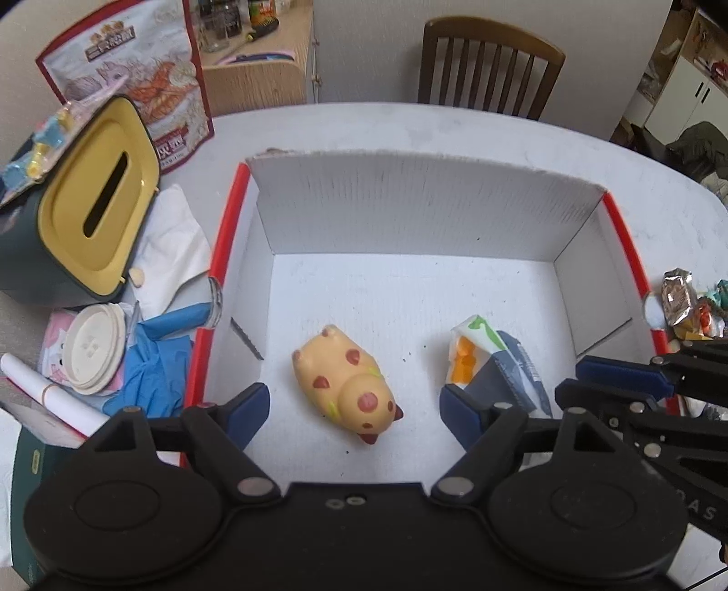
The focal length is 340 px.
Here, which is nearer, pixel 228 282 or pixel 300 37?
pixel 228 282

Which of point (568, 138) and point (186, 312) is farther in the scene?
point (568, 138)

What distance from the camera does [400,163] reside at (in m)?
0.203

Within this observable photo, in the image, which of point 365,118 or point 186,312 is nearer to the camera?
point 186,312

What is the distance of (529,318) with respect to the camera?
26.3cm

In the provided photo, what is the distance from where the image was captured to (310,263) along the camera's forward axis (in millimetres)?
281

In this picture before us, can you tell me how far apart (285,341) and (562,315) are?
0.239 meters

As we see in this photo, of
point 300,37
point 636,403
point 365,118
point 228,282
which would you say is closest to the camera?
point 636,403

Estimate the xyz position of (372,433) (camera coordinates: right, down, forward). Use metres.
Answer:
(0.009, 0.073, 0.193)

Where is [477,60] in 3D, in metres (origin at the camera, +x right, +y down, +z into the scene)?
(0.353, -0.733, 0.749)

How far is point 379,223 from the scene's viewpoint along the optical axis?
0.253m

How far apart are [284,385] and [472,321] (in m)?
0.138

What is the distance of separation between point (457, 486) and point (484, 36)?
1.039 metres

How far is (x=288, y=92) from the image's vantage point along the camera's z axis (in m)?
0.387

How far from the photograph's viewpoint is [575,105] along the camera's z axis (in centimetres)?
91.5

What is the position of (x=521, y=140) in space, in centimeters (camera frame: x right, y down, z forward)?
(22.2, -23.0, 37.9)

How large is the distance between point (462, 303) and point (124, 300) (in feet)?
0.993

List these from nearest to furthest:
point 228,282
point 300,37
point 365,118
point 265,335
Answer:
1. point 228,282
2. point 265,335
3. point 365,118
4. point 300,37

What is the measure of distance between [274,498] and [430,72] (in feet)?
3.330

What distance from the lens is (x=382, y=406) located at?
0.625ft

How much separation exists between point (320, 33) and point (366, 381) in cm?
99.4

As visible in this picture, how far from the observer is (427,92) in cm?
82.3

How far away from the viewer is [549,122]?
3.313ft
